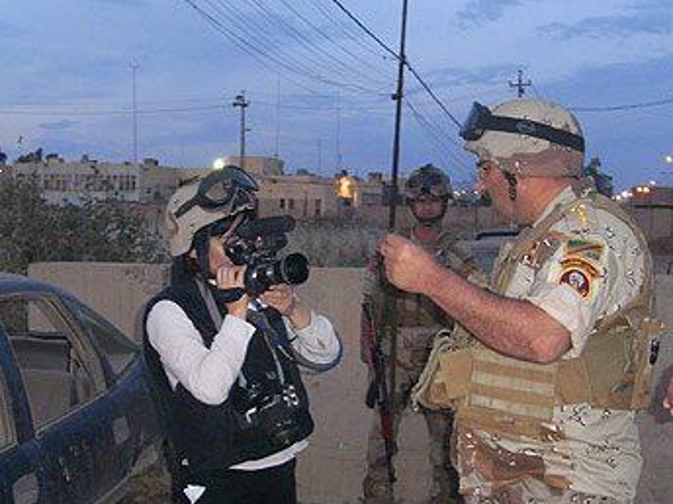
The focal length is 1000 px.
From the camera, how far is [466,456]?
108 inches

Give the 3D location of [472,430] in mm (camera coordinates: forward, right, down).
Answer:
(2724, 374, 492)

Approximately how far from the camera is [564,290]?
238cm

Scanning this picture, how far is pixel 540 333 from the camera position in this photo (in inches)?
92.1

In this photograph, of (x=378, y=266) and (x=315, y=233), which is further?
(x=315, y=233)

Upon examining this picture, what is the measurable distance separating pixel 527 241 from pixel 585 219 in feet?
0.57

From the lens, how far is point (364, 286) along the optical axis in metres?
5.80

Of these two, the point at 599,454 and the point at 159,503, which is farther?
the point at 159,503

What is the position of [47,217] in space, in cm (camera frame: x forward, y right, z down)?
(959, -271, -32)

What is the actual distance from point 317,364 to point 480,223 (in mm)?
56504

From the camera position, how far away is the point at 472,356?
2.66m

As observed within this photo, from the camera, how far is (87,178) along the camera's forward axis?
1185 centimetres

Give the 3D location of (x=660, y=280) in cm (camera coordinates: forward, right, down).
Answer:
(552, 180, 16)

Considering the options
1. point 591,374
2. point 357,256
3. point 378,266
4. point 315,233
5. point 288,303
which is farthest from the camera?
point 315,233

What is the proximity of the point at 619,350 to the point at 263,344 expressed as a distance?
1014 millimetres

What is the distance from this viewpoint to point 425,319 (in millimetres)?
5625

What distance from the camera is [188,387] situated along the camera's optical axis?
274cm

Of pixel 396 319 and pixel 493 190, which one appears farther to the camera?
pixel 396 319

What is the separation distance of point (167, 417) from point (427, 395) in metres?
0.78

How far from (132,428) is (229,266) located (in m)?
1.86

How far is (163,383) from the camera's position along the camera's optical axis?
9.60 feet

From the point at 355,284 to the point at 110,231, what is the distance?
458 centimetres

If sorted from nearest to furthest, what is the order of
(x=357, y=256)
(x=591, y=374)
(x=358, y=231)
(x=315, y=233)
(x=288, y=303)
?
(x=591, y=374) → (x=288, y=303) → (x=357, y=256) → (x=315, y=233) → (x=358, y=231)
